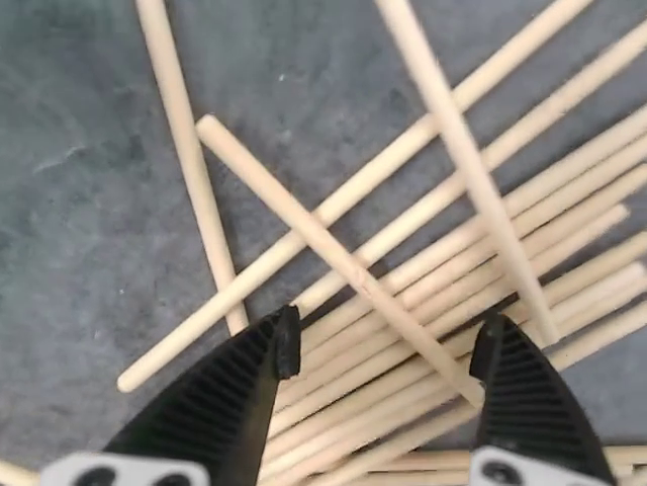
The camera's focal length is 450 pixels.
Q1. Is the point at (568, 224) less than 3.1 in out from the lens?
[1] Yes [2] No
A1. [2] No

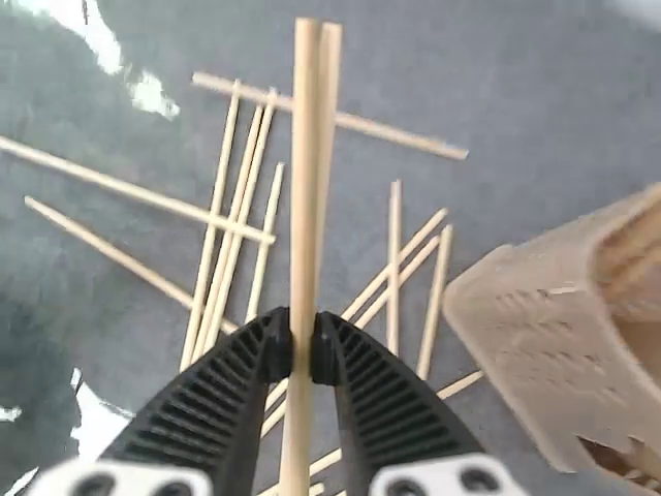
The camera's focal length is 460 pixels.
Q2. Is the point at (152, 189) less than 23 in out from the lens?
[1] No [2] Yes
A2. [2] Yes

